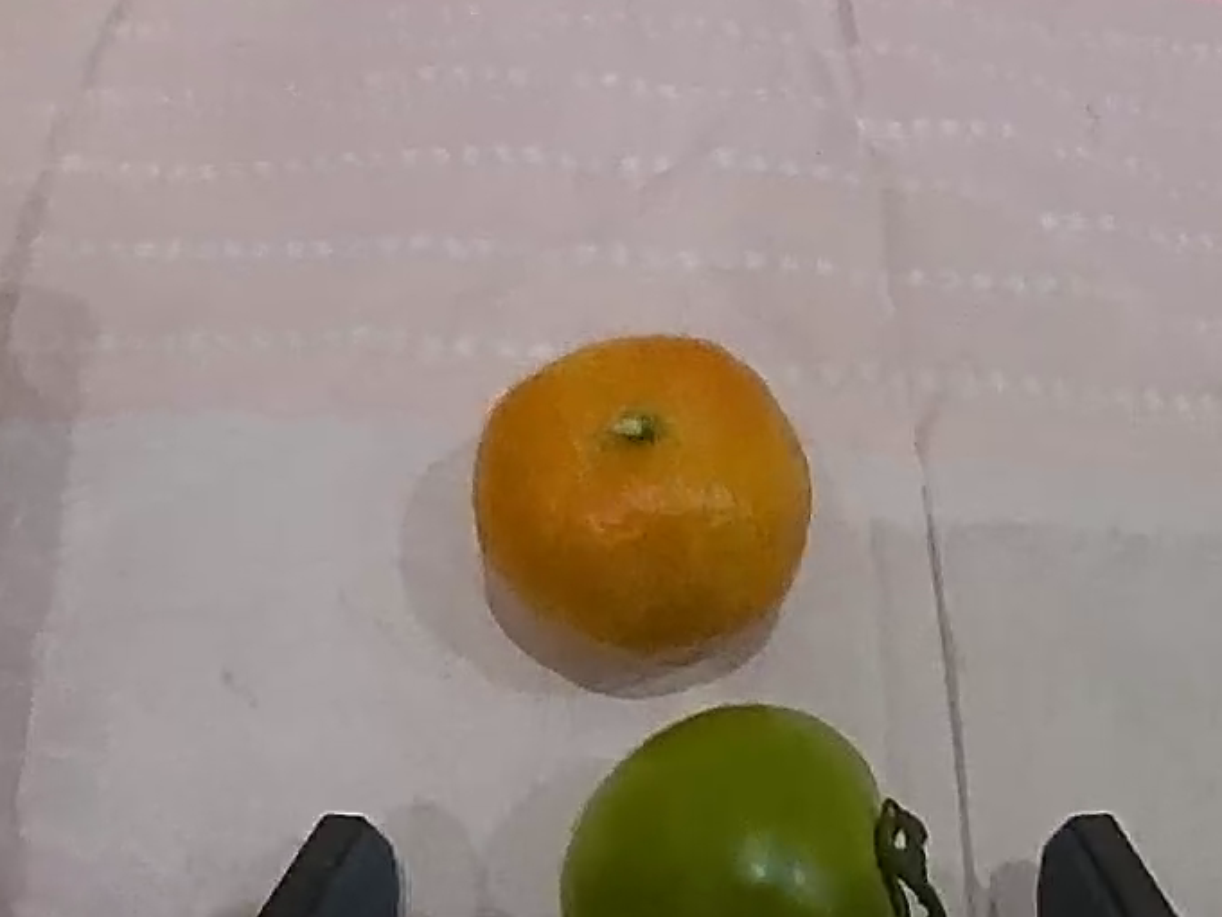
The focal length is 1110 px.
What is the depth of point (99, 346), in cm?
15.7
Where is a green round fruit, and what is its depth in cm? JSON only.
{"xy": [734, 881], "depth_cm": 10.1}
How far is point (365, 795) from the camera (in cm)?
13.1
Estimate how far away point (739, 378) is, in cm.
13.1
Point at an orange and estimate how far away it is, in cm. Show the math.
Pixel: (644, 477)
Opposite edges: (473, 497), (811, 497)
Size in the image = 811 - 473 = 338 px
Actual size ~ 4.0 cm
Distance = focal length * actual size / size in the image = 1110 * 4.0 / 338 = 13.1 cm
